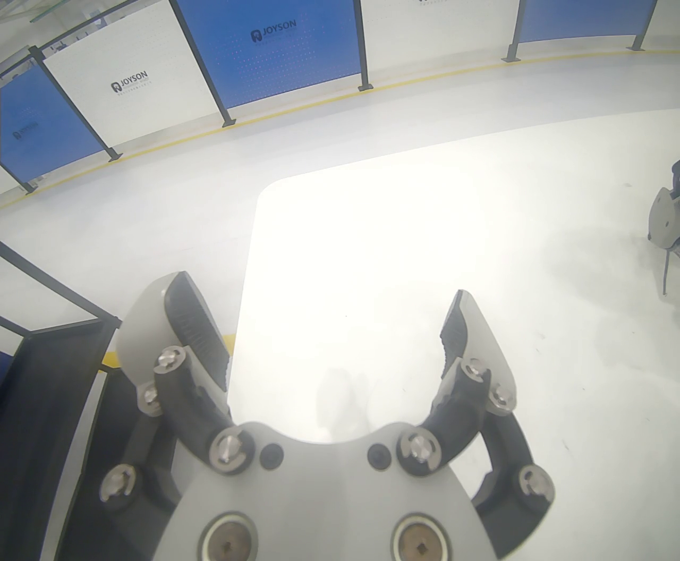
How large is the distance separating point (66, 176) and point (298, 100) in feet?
10.462

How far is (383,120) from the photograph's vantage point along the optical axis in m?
2.114

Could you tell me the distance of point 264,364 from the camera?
0.886ft

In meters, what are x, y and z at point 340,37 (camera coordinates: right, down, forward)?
(0.095, -2.250, 2.238)

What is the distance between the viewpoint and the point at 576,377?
20.2cm

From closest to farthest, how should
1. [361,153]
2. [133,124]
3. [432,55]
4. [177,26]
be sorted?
[361,153] → [177,26] → [432,55] → [133,124]

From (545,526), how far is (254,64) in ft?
10.827

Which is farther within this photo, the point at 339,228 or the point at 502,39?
the point at 502,39

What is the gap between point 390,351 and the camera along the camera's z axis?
0.251m

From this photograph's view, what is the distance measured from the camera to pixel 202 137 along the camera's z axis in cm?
272.0

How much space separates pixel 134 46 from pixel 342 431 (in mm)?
3600

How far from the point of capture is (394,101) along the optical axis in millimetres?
2281

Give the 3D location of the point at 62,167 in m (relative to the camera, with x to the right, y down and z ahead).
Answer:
(-3.539, -1.507, 3.097)

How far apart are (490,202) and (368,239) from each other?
175 millimetres

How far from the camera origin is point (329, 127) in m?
2.234

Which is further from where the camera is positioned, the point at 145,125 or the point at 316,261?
the point at 145,125

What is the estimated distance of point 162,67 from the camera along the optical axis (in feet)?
7.697

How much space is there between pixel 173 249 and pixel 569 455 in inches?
79.24

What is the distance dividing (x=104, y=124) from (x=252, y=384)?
13.141ft

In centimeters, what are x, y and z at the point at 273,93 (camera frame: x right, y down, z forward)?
(-58.9, -194.6, 258.1)

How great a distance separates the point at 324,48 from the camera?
2.305 metres

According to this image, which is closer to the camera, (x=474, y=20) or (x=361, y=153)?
(x=361, y=153)

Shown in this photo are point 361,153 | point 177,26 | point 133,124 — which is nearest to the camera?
point 361,153
